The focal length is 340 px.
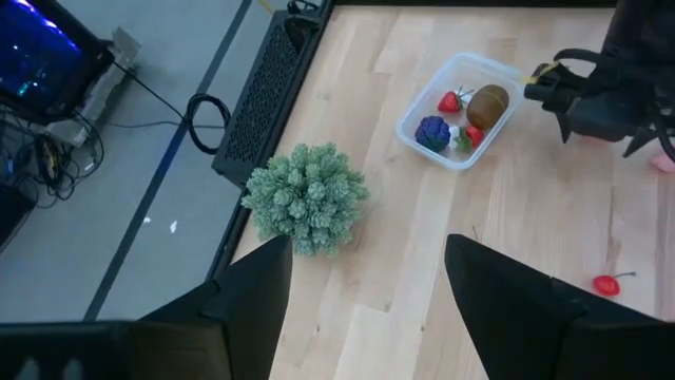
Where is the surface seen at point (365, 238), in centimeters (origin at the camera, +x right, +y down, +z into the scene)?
(3.6, 6.5, 49.4)

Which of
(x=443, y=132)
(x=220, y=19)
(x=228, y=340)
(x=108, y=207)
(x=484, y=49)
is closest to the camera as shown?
(x=228, y=340)

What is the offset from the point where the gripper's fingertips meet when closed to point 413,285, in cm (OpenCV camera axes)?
(8.8, 10.4, 34.3)

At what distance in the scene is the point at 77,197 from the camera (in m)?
1.893

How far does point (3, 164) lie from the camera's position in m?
1.988

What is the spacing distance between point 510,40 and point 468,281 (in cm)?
59.2

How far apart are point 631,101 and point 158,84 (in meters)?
2.282

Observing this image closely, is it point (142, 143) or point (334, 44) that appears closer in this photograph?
point (334, 44)

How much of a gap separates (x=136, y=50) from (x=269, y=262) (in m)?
2.556

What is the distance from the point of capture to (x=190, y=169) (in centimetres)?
175.1

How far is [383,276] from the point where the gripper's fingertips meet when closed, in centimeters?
37.3

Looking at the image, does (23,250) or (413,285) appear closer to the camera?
(413,285)

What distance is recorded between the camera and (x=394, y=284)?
0.460 m

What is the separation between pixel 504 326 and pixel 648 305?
1.466 ft

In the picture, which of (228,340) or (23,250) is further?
(23,250)

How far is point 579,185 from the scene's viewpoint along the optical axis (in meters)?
0.445

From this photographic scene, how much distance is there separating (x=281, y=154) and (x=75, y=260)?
175.8cm

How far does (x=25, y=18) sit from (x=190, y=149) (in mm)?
1023

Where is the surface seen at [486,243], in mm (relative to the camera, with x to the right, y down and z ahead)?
(193, 66, 449)

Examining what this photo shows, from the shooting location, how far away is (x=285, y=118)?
0.605 metres

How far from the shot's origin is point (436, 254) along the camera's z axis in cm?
46.0

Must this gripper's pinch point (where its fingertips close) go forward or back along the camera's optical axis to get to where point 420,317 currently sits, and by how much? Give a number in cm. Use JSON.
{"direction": "forward", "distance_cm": 32.7}

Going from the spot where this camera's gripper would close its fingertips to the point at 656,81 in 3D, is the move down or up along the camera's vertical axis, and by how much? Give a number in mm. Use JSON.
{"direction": "up", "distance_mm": 122}

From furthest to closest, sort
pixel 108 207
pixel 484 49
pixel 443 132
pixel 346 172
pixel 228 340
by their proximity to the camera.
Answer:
pixel 108 207 > pixel 484 49 > pixel 443 132 > pixel 346 172 > pixel 228 340

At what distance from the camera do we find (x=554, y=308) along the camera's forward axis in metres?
0.061

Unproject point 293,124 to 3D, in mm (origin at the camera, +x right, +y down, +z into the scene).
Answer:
(-82, -122, 602)

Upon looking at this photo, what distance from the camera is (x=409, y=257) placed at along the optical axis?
0.468 metres
